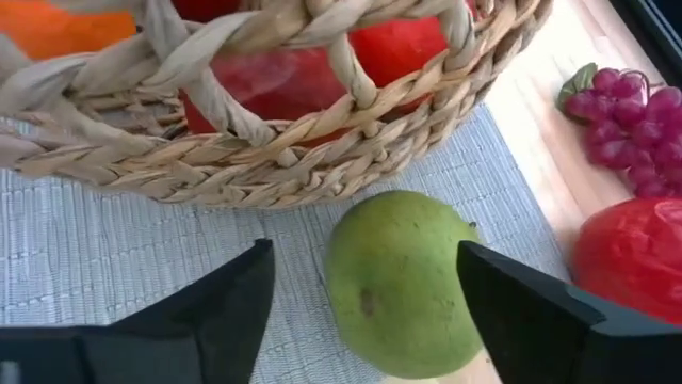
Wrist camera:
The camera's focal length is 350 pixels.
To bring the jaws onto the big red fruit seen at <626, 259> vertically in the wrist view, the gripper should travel 42 millimeters down.
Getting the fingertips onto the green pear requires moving 12 millimeters right, 27 millimeters down and 9 millimeters forward.
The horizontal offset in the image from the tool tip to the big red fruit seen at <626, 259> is 145 millimeters right.
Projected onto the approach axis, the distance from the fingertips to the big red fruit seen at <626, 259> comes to 65 millimeters.
